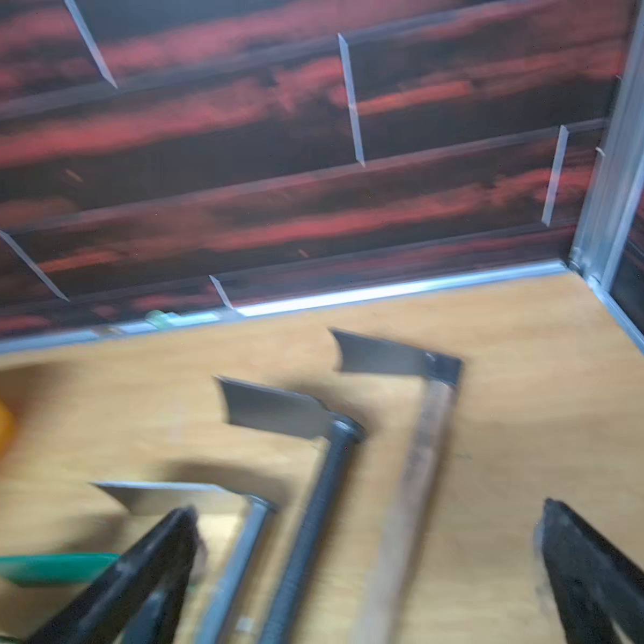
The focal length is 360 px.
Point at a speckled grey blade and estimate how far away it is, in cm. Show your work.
Pixel: (261, 408)
Endpoints: (225, 400), (330, 421)
Apparent size = sqrt((330 - 225)^2 + (421 - 400)^2) = 107 px
Real size ≈ 9.3 cm
Depth = focal length * real size / apparent size = 360 * 9.3 / 107 = 31.3 cm
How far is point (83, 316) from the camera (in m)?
0.539
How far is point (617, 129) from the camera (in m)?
0.383
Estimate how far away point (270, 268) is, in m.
0.494
